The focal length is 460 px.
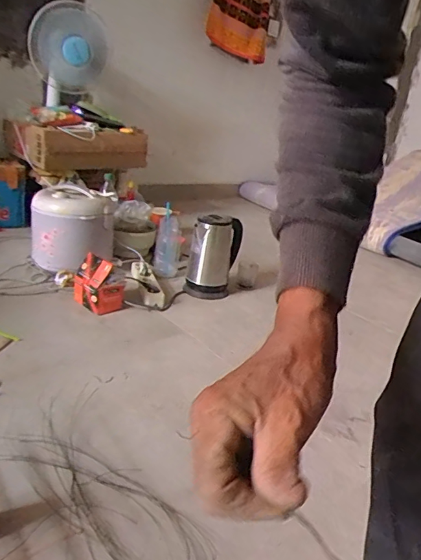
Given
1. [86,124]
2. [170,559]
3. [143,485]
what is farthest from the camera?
[86,124]

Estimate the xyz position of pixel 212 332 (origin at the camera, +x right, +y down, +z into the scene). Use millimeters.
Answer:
(4, 139, 1220)

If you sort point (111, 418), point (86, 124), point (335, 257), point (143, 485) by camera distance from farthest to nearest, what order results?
1. point (86, 124)
2. point (111, 418)
3. point (143, 485)
4. point (335, 257)

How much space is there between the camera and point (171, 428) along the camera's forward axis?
0.87m

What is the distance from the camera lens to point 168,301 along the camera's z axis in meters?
1.38

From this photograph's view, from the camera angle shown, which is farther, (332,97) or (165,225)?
(165,225)

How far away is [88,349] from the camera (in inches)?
42.51

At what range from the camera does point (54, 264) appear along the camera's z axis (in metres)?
1.38

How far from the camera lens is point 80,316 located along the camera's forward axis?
1.21m

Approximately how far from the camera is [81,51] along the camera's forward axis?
1649 millimetres

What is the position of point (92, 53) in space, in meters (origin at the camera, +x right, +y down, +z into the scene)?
(-0.421, -0.811, 1.661)

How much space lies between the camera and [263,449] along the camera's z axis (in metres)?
0.25

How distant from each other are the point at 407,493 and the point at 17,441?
607 millimetres

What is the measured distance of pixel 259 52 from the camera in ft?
7.28

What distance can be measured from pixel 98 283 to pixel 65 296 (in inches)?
5.55

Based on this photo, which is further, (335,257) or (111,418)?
(111,418)

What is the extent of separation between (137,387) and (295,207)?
0.73 meters

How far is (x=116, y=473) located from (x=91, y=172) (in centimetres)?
135.8

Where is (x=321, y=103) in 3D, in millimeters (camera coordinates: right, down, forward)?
(80, -127, 330)

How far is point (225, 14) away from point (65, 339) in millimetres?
1673

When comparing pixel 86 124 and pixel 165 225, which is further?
pixel 86 124

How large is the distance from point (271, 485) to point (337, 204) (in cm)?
18.9

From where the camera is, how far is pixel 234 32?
81.85 inches
